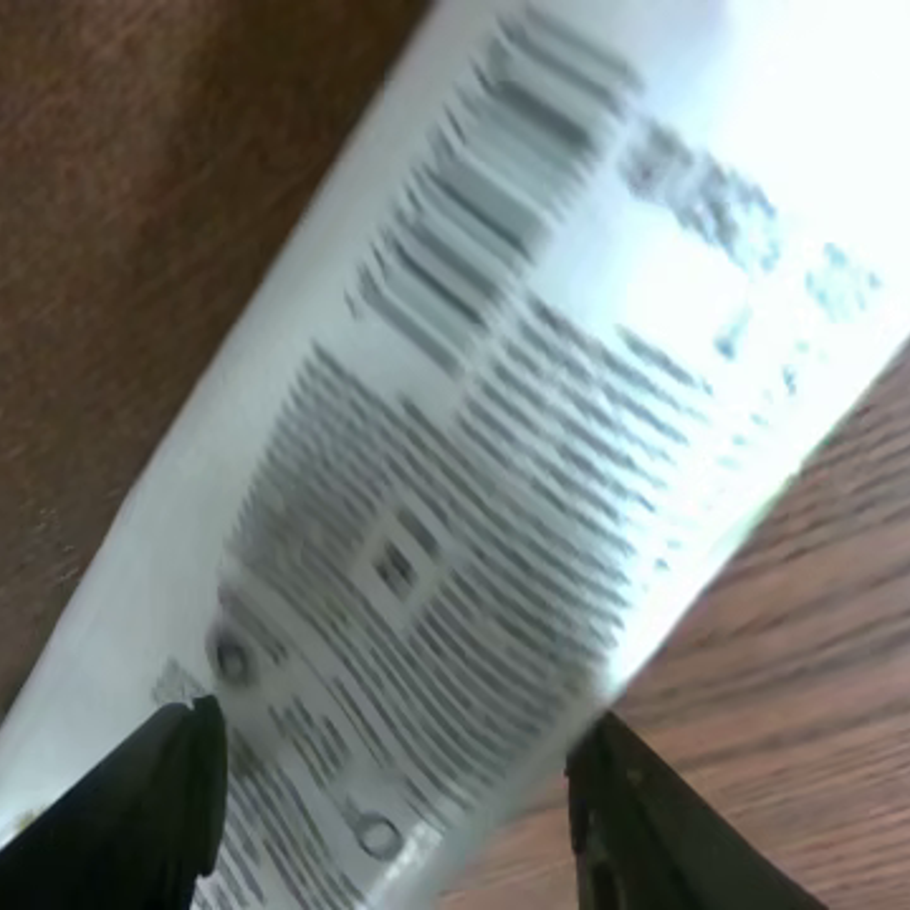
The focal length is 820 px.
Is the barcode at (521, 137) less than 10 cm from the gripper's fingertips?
yes
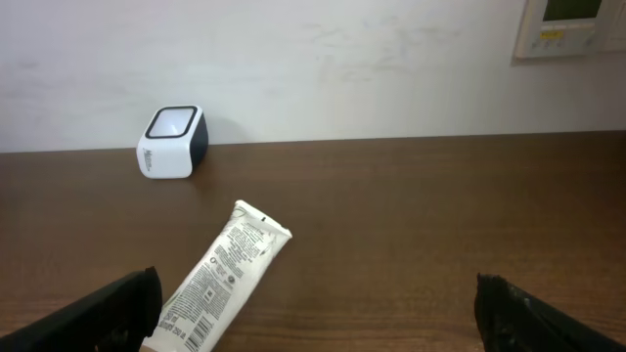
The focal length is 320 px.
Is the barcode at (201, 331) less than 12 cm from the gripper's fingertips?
no
